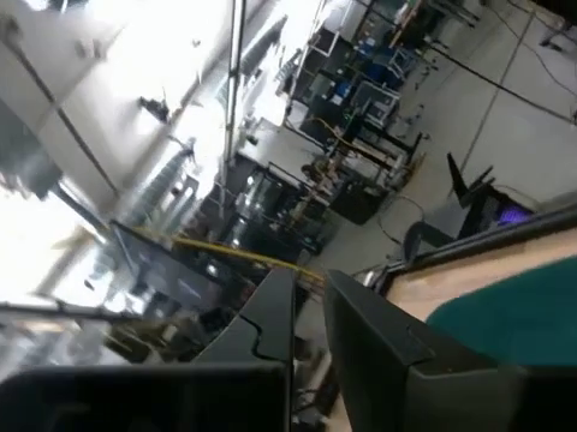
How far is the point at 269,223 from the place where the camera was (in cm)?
470.2

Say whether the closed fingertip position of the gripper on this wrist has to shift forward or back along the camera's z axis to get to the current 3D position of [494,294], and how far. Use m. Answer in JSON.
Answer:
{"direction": "forward", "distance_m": 0.325}

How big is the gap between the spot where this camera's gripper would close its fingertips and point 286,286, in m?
0.019

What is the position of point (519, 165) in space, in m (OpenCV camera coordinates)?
(1.511, -0.334, 2.654)

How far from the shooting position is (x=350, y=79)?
14.899 feet

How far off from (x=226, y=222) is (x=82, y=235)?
168.4 centimetres

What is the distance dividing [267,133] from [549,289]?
4382 mm

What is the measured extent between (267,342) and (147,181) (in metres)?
4.154

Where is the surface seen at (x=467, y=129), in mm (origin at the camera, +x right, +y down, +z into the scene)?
(1609, -788, 3646)

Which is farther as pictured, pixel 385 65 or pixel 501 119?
pixel 385 65

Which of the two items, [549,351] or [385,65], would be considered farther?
[385,65]

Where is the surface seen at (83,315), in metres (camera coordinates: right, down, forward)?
(-2.032, 0.984, 3.738)

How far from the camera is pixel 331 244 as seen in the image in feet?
16.989

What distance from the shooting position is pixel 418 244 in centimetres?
75.0

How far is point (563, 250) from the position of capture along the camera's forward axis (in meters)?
0.425

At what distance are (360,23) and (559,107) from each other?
254.2cm

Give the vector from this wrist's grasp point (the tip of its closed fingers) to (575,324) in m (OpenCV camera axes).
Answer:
(0.240, 0.074, 0.237)

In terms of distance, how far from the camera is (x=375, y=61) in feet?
14.795

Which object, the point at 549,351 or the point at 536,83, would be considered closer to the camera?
the point at 549,351

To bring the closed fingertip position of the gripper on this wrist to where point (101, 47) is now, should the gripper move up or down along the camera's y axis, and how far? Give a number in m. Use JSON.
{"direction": "up", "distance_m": 1.172}

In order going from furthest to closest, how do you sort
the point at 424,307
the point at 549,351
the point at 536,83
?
1. the point at 536,83
2. the point at 424,307
3. the point at 549,351

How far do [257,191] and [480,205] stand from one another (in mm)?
3660

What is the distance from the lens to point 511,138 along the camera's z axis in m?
2.954

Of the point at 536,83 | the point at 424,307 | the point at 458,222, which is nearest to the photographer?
the point at 424,307

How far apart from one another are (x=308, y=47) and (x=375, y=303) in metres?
4.755

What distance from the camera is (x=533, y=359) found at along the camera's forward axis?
0.367 m

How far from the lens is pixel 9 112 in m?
2.061
